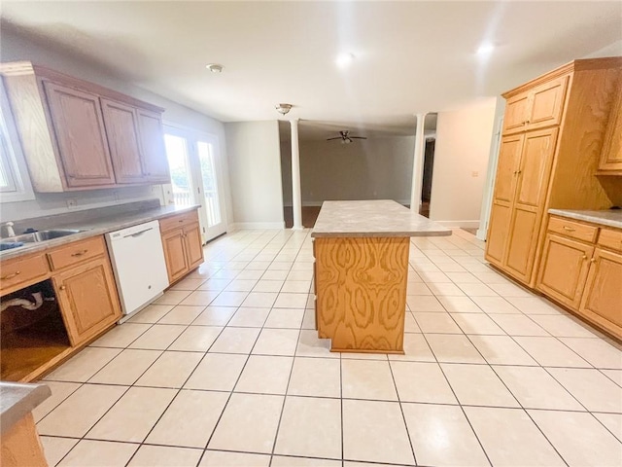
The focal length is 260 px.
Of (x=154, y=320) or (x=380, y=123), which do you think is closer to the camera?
(x=154, y=320)

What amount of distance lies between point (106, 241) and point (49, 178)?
0.63 meters

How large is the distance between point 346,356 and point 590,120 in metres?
2.78

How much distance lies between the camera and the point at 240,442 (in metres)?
1.26

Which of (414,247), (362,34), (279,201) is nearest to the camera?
(362,34)

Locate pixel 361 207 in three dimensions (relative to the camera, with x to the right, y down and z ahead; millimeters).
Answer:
(511, -263, 2650)

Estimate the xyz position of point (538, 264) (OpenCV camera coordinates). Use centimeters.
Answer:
(218, 29, 248)

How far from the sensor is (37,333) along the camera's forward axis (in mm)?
1883

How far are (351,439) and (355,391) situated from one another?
0.28 m

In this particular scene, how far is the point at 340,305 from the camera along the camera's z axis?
1.78m

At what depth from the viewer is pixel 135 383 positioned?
161 cm

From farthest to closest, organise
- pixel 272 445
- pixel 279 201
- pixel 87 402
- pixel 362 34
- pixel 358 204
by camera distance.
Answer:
pixel 279 201, pixel 358 204, pixel 362 34, pixel 87 402, pixel 272 445

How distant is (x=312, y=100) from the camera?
3.87 meters

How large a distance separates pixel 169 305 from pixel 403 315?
7.10 feet

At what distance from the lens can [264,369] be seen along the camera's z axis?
1.70 metres

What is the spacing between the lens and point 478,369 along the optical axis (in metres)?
1.66

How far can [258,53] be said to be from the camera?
7.59ft

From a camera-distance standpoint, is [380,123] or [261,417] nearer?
[261,417]

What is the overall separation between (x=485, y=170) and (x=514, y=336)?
4.27 meters

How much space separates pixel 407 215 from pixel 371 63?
162cm

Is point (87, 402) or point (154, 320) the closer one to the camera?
point (87, 402)

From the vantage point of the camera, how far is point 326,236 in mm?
1612

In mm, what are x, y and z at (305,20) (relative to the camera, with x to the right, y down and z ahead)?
(-38, -1521, 1858)
